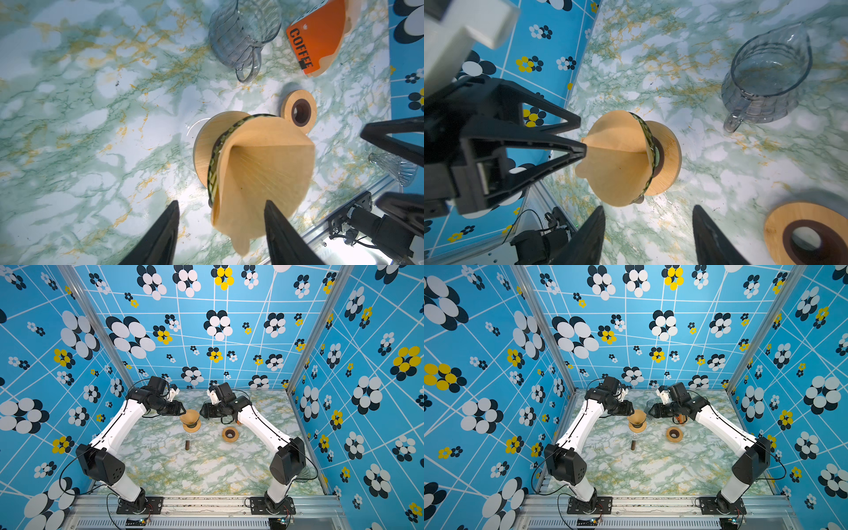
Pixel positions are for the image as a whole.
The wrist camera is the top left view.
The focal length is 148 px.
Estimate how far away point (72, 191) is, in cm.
22.8
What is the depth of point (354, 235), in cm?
48.5
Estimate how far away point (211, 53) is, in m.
0.286
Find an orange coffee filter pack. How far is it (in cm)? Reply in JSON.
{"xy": [318, 34], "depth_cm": 29.0}
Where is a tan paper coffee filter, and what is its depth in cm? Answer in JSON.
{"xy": [264, 165], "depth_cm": 16.3}
